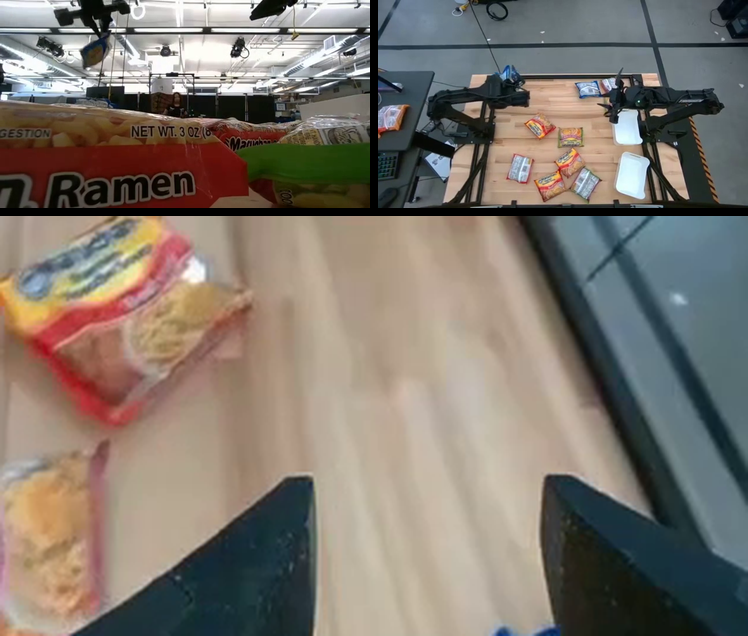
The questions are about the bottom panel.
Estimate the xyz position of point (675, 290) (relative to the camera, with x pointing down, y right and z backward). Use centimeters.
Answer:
(-38.2, 84.7, -213.8)

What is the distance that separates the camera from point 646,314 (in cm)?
203.7

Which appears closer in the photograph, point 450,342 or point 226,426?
point 226,426

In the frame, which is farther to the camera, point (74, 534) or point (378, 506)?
point (378, 506)

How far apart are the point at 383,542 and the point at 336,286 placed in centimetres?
19.9

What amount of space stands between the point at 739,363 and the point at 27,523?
2034 mm

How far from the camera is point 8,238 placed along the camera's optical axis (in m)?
0.485

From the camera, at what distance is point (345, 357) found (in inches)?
20.06

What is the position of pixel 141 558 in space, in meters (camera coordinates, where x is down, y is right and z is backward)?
(0.067, -0.119, -0.395)

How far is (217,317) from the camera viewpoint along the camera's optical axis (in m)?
0.455

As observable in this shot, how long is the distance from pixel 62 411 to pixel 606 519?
1.293ft

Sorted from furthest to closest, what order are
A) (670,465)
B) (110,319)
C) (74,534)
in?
(670,465)
(110,319)
(74,534)

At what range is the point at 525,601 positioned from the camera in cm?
44.7

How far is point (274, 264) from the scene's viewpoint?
0.539m

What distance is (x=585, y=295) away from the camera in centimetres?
59.5

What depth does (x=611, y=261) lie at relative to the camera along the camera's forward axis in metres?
2.127

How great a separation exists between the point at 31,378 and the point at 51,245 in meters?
0.109

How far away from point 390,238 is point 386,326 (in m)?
0.094

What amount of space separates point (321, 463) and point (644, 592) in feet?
1.267

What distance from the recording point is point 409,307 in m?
0.555

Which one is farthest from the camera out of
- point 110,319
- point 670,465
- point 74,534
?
point 670,465

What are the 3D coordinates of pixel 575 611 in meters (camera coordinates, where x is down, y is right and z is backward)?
(0.022, 0.024, -0.095)

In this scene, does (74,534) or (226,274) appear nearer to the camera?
(74,534)
